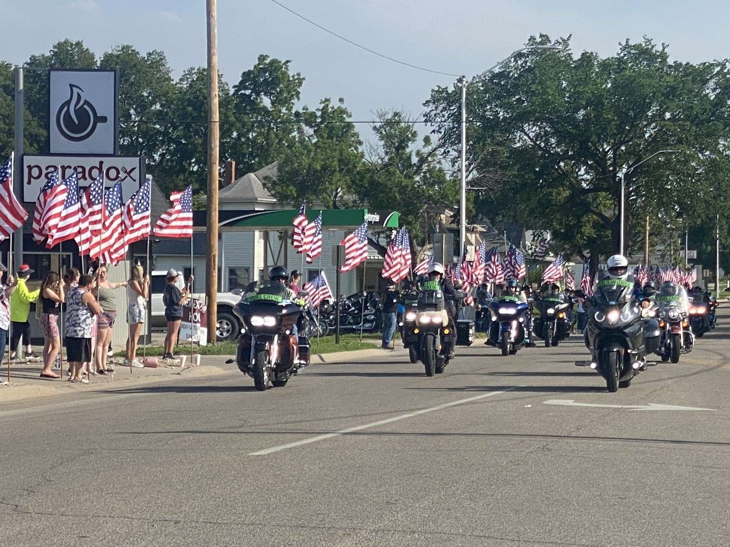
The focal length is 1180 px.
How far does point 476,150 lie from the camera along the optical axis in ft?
209

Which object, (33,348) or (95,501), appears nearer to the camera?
(95,501)

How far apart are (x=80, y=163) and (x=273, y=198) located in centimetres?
4106

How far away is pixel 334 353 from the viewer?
86.3 ft

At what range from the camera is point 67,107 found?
23494 mm

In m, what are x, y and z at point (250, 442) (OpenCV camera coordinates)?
(-1.06, 1.57, 10.89)

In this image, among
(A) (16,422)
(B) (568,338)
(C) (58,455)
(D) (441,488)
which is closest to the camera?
(D) (441,488)

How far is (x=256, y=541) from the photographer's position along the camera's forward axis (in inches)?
269

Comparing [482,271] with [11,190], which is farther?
[482,271]

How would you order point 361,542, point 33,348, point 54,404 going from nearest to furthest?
point 361,542 < point 54,404 < point 33,348

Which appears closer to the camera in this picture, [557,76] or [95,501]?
[95,501]

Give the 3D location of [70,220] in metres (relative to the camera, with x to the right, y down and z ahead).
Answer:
(-5.12, -0.93, 20.32)

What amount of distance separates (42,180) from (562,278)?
130ft

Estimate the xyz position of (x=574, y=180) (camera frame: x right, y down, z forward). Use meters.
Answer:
(11.28, -5.01, 63.99)

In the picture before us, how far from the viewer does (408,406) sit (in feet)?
47.1

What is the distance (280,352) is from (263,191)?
49.7 m

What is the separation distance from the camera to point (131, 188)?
23581 millimetres

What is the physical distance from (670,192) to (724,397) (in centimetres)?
4720

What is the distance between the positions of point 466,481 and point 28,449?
4.11m

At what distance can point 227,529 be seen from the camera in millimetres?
7137

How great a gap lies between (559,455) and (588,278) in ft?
150

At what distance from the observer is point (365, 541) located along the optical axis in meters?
6.86

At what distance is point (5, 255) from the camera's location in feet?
86.1
